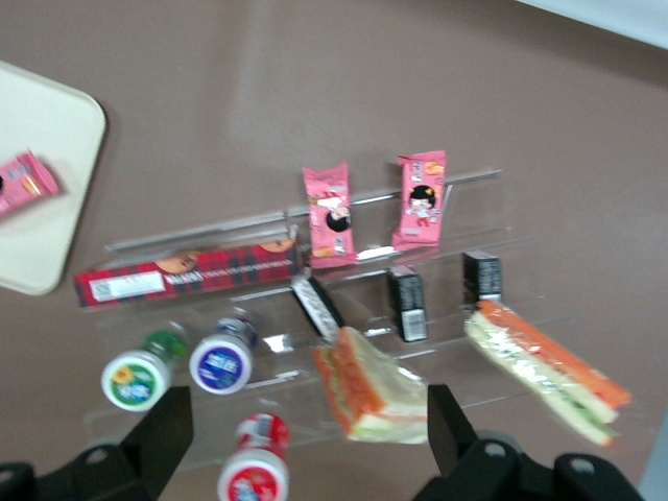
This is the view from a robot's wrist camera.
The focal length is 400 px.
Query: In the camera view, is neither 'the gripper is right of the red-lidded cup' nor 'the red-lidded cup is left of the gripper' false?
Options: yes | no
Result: yes
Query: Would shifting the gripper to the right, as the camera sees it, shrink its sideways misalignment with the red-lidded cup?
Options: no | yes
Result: no
